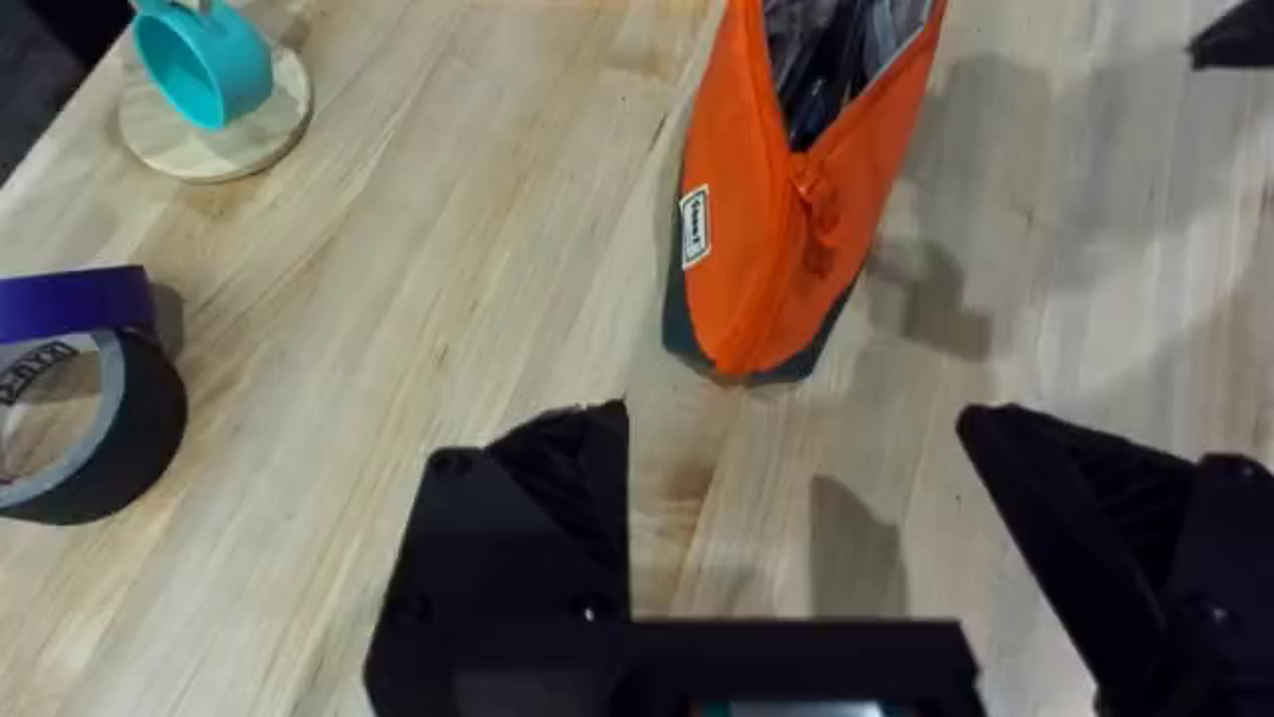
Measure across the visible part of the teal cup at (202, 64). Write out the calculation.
Physical span ~ 6.1 cm
Edge pixels: (144, 64), (271, 64)
Span in pixels = 271 - 144 = 127 px
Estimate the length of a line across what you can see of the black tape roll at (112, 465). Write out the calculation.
Physical span ~ 8.5 cm
Edge pixels: (58, 523), (154, 344)
Span in pixels = sqrt((154 - 58)**2 + (523 - 344)**2) = 203 px
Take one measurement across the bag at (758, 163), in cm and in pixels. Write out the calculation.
Physical span ~ 9.9 cm
Edge pixels: (687, 141), (884, 203)
Span in pixels = sqrt((884 - 687)**2 + (203 - 141)**2) = 207 px
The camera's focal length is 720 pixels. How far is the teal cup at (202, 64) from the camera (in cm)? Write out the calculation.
Distance = focal length * physical span / span in pixels = 720 * 6.1 / 127 = 34.6 cm
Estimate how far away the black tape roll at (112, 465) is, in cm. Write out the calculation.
Distance = focal length * physical span / span in pixels = 720 * 8.5 / 203 = 30.1 cm
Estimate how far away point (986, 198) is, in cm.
40.4
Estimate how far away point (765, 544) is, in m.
0.335
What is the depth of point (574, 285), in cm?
37.7
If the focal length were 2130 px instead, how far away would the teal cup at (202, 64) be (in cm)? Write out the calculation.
Distance = focal length * physical span / span in pixels = 2130 * 6.1 / 127 = 102.3 cm
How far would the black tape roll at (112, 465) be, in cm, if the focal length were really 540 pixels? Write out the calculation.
Distance = focal length * physical span / span in pixels = 540 * 8.5 / 203 = 22.6 cm
